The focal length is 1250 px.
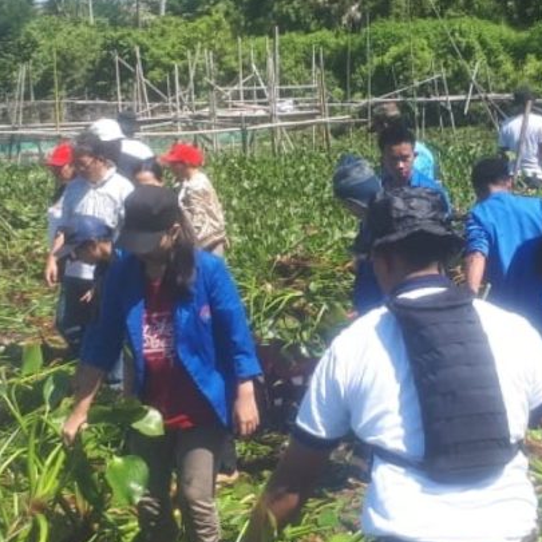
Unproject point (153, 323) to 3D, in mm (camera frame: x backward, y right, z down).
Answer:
(-4302, -399, 176)

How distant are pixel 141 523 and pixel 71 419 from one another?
50cm

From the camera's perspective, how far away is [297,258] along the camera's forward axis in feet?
23.8

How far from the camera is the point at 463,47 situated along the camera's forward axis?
3116cm

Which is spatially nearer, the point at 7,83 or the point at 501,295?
the point at 501,295

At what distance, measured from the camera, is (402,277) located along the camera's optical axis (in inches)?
112

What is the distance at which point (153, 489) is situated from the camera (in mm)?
4441

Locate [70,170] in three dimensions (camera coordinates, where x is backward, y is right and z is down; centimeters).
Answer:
(-762, -121, -61)

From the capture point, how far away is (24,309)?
956 cm

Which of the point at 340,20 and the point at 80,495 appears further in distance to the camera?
the point at 340,20

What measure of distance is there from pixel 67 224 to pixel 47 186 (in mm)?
9509

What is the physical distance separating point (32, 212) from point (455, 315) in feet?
35.6

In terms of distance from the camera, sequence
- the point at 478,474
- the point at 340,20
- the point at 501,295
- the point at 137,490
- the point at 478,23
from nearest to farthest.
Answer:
the point at 478,474
the point at 137,490
the point at 501,295
the point at 478,23
the point at 340,20

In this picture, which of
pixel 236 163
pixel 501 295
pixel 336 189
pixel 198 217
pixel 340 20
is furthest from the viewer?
pixel 340 20

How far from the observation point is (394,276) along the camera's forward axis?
2851mm

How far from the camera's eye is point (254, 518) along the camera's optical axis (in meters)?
2.92

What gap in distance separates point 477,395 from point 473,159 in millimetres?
11468

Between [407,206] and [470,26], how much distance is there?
30.2 metres

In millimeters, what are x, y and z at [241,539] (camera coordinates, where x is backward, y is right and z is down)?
(-3063, -70, 649)

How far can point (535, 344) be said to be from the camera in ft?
8.92

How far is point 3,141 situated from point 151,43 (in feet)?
54.3

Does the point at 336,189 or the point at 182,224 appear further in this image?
the point at 336,189

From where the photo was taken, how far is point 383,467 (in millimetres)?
2666
